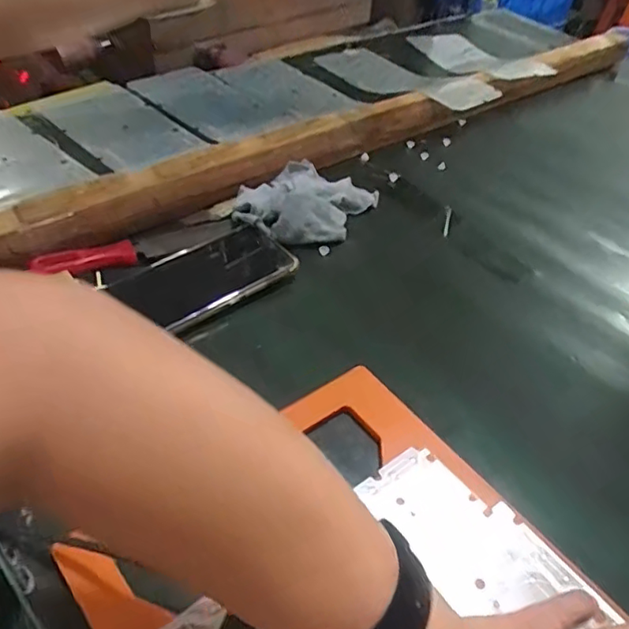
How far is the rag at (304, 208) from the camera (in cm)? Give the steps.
Edges: (233, 203), (378, 203)
Physical size ≈ 14.9 cm
Apparent size = 378 − 233 = 145 px
Focal length ≈ 580 px
Depth = focal length × physical size / apparent size = 580 × 14.9 / 145 = 59.6 cm
